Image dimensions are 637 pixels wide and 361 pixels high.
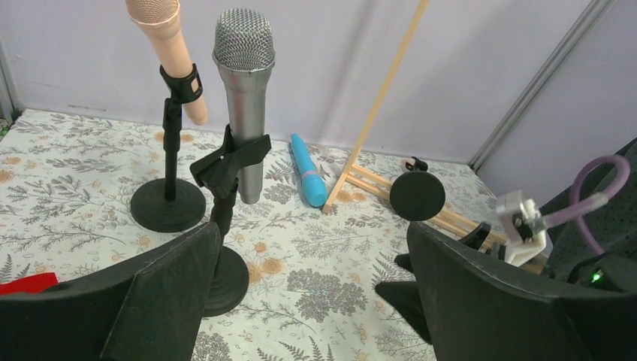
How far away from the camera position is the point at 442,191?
65.6cm

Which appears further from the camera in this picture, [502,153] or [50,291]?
[502,153]

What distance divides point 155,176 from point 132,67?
223 mm

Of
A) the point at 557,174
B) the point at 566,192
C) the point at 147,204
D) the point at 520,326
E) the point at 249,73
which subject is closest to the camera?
the point at 520,326

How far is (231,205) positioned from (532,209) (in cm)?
29.6

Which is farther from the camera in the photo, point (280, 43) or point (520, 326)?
point (280, 43)

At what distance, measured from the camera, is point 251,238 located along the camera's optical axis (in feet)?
1.741

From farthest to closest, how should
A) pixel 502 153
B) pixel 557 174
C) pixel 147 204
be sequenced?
pixel 502 153 → pixel 557 174 → pixel 147 204

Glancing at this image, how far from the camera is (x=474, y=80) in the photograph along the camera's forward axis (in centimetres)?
83.5

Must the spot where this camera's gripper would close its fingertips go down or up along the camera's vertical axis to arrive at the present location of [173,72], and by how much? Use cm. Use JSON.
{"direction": "up", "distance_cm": 15.2}

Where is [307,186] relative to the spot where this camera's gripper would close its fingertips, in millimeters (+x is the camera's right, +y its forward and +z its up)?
(-22, 482, 15)

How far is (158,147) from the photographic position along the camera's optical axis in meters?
0.628

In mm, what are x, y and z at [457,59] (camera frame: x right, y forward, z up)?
(335, 781, 302)

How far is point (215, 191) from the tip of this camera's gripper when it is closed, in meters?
0.185

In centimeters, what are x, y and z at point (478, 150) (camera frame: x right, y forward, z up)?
(50.5, 102.7, 10.8)

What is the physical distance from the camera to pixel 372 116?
2.114 ft

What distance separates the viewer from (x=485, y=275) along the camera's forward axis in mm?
83

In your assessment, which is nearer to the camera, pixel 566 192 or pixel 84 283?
pixel 84 283

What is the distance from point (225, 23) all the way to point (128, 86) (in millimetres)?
512

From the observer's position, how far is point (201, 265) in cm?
12.4

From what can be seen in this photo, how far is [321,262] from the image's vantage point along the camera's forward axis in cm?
53.9

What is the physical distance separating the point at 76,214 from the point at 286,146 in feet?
1.425

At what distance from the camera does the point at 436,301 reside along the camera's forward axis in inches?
4.49

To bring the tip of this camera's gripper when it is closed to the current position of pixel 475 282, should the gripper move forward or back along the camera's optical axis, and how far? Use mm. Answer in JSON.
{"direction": "back", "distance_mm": 63}

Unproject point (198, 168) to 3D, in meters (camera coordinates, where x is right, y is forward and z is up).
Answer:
(-0.113, 0.301, 0.015)

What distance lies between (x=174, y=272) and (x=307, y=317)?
392 mm

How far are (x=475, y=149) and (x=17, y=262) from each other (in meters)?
1.086
